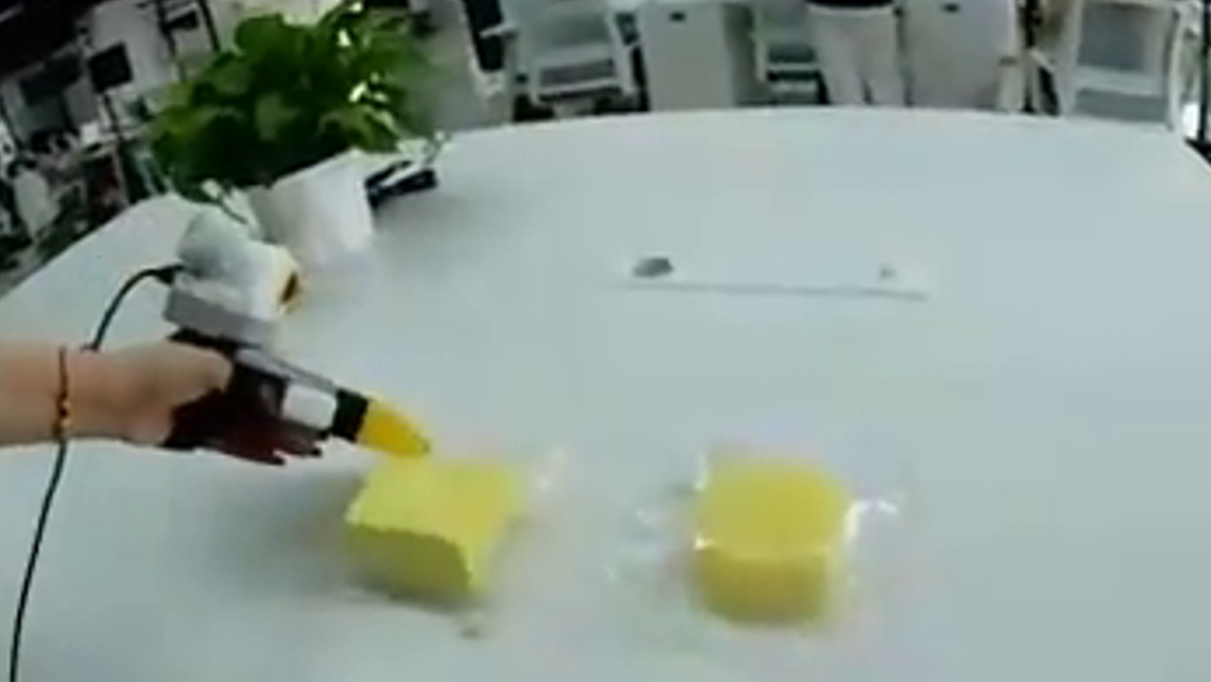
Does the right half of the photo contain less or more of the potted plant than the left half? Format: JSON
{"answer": "less"}
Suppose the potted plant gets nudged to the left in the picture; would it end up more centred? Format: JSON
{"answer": "no"}
